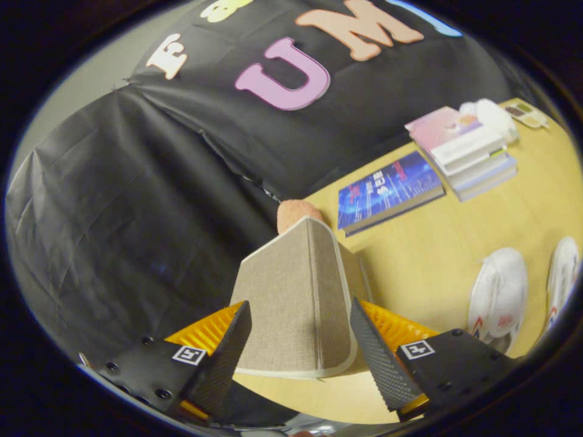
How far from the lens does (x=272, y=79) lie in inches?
21.30

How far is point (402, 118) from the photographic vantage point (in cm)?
54.2

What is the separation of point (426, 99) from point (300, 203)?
0.60 metres

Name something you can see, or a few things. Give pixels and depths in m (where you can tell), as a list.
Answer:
- beige fabric lid (297, 297)
- worktop (443, 255): 0.256 m
- blue book (388, 191): 0.416 m

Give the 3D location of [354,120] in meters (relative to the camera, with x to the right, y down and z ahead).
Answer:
(0.225, -0.414, 0.620)

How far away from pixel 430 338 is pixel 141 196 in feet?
2.69

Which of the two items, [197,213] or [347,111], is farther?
[197,213]

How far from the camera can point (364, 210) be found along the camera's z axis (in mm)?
436

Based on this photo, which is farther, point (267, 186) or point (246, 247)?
point (267, 186)

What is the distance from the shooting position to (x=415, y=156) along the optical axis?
418 millimetres

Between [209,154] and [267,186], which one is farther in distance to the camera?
[267,186]

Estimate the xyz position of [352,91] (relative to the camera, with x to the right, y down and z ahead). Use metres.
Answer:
(0.197, -0.495, 0.520)

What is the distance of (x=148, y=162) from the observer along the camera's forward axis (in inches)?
24.47

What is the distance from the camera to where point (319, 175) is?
2.809ft

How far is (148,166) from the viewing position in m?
0.62

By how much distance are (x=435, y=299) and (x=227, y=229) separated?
0.76 metres

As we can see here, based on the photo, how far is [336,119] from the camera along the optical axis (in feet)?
2.10

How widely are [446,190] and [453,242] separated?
148 mm
